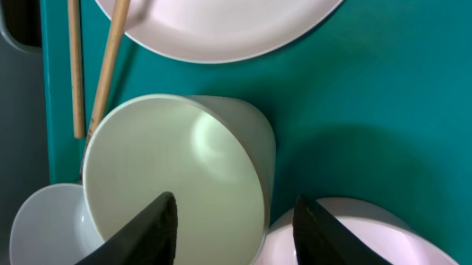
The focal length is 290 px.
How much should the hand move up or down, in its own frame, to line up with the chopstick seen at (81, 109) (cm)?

down 2.4

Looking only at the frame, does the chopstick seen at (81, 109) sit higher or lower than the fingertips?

higher

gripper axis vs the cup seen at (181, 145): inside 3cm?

no

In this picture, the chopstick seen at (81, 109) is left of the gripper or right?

left

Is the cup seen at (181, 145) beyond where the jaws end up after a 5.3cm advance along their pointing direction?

yes

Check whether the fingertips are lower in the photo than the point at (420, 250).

no

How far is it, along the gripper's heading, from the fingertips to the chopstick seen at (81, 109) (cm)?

12.3

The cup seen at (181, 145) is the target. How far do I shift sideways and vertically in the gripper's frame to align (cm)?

left 3.3, down 2.7

